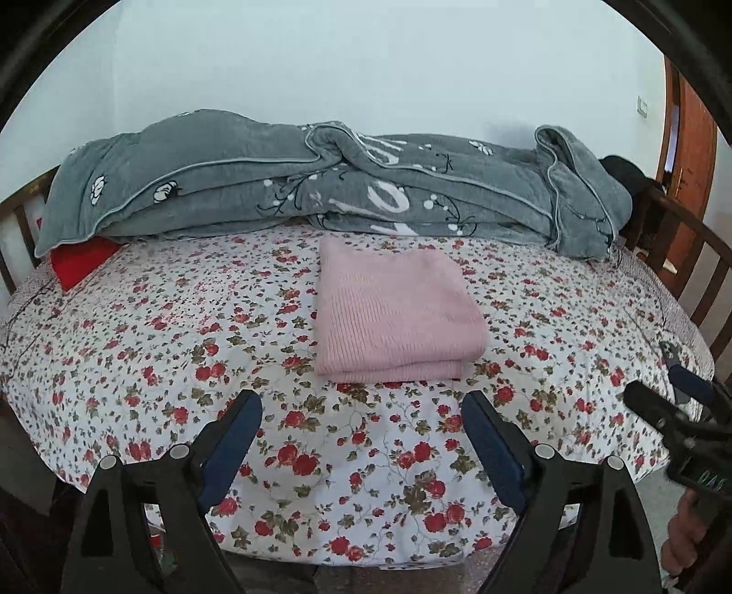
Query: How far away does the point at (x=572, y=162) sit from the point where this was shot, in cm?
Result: About 52.4 centimetres
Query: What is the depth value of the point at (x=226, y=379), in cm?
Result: About 29.9 centimetres
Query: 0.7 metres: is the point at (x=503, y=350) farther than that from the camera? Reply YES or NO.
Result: NO
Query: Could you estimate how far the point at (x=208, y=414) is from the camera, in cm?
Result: About 26.5 centimetres
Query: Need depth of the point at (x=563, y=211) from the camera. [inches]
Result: About 21.8 inches
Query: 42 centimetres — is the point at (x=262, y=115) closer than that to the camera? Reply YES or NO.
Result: NO
